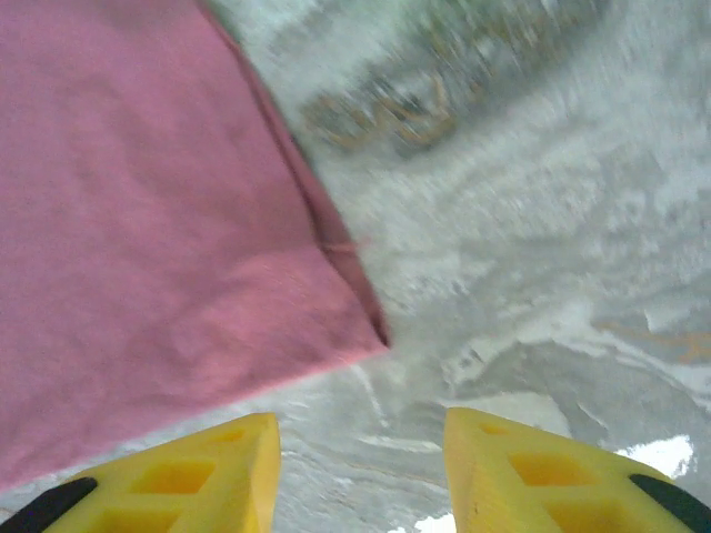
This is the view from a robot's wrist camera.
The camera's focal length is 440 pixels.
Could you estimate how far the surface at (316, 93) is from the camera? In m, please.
0.142 metres.

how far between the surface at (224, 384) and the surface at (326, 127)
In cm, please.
9.6 centimetres.

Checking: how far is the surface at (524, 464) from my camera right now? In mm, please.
71 millimetres.

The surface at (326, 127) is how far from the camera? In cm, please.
14.2 centimetres.

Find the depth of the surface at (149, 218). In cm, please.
16.5 centimetres.

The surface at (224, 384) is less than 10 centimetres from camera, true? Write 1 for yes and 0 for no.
0

